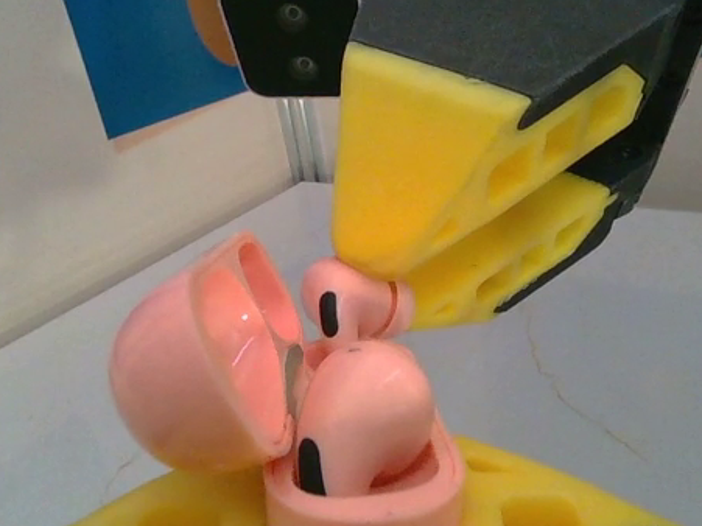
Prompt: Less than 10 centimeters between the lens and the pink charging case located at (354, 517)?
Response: yes

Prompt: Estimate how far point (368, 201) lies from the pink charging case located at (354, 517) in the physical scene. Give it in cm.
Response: about 5.7 centimeters

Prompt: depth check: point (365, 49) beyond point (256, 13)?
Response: no

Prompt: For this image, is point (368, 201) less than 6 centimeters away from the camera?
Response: no

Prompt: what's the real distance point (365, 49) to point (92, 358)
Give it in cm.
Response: about 44.4 centimeters

